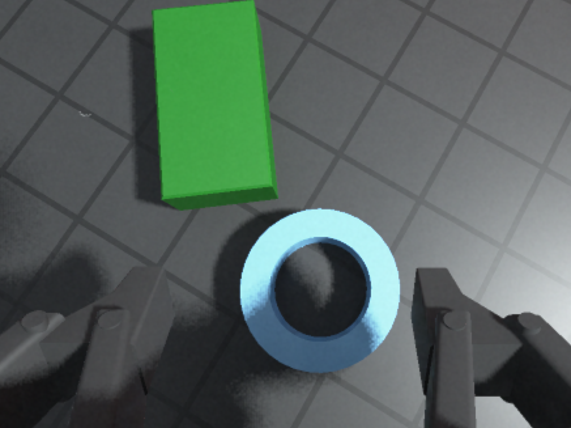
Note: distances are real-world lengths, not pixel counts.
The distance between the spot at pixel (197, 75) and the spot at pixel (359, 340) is 10.0 centimeters.
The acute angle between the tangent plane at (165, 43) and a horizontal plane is 0°.
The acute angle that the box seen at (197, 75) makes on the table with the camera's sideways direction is 84°.
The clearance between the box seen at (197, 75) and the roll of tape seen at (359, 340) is 1.0 centimeters.
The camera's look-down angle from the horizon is 81°.
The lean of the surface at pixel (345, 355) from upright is 90°.
